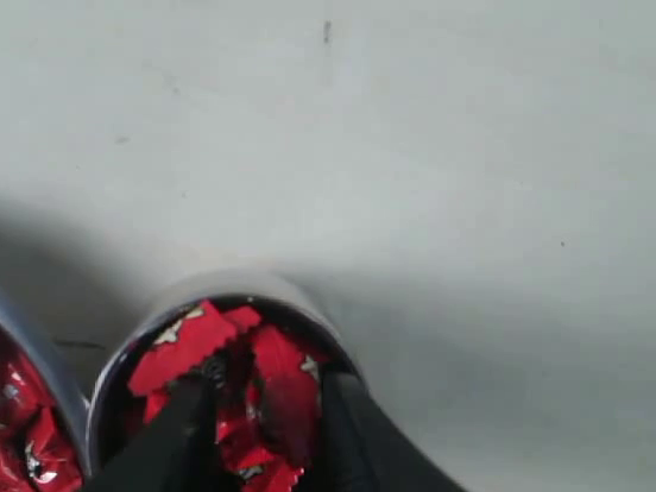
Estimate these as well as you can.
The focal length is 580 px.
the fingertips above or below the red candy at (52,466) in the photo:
Above
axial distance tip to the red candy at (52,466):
52mm
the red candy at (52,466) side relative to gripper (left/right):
Left
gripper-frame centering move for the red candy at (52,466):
69mm left; 55mm down
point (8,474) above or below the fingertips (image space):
Below
